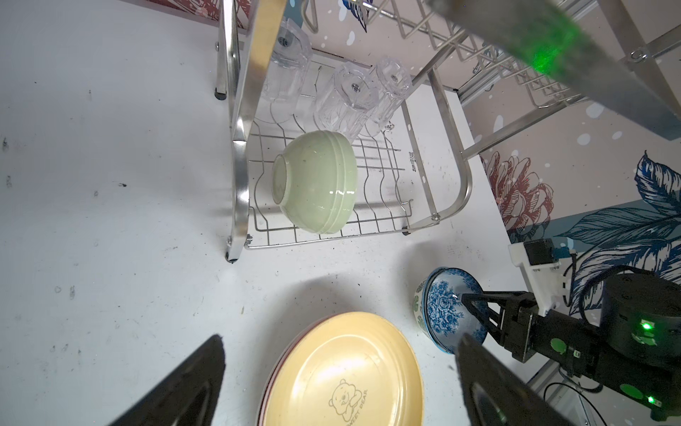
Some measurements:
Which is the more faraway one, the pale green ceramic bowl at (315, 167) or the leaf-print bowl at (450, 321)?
the leaf-print bowl
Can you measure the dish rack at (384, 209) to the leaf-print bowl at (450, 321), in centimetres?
21.1 cm
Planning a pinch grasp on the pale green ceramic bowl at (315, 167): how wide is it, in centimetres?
8.9 cm
